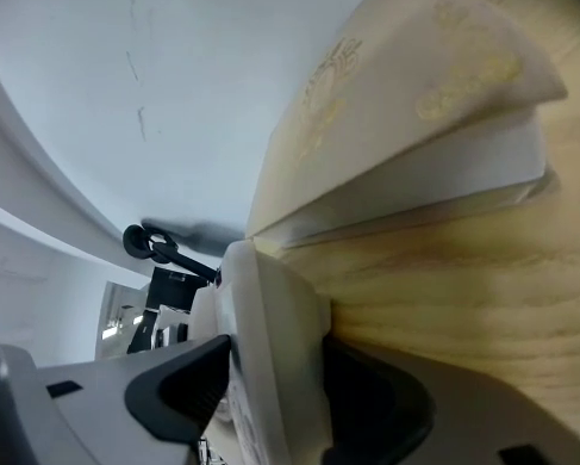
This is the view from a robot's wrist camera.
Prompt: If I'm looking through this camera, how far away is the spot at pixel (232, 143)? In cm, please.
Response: Around 26.5 cm.

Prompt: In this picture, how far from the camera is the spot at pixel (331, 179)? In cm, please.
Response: It's about 7.1 cm away.

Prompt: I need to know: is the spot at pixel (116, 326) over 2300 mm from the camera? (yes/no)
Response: Yes.

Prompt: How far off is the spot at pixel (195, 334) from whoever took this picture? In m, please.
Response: Approximately 0.150 m.

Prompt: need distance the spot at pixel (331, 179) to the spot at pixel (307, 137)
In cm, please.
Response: roughly 4.8 cm

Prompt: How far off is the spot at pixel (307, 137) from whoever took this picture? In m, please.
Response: Somewhere near 0.103 m.

